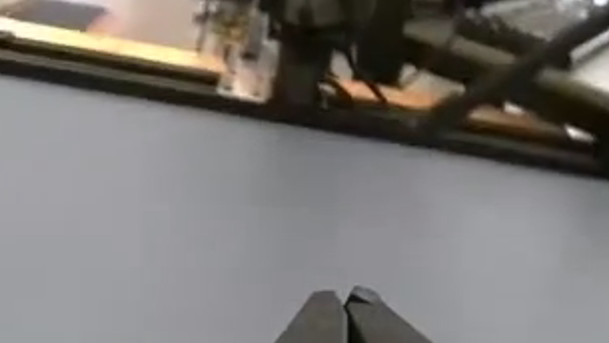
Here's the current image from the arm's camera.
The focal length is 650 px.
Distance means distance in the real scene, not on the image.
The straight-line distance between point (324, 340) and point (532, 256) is 49.9 cm.
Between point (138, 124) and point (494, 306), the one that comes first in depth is point (494, 306).
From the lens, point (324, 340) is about 8.4 cm away.
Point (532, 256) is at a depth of 54.3 cm.
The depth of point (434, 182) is 63.4 cm.
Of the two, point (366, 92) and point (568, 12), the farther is point (568, 12).
